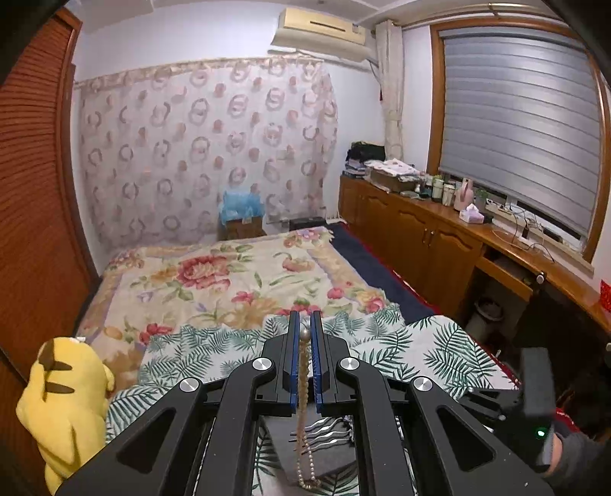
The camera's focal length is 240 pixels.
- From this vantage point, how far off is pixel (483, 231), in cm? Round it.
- about 109 cm
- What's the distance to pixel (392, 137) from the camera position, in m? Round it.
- about 1.81 m
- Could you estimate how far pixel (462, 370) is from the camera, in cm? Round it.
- about 32 cm
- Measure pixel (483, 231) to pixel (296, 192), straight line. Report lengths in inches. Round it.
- about 62 in
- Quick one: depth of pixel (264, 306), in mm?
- about 871 mm
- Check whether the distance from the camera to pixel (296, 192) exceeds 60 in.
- yep
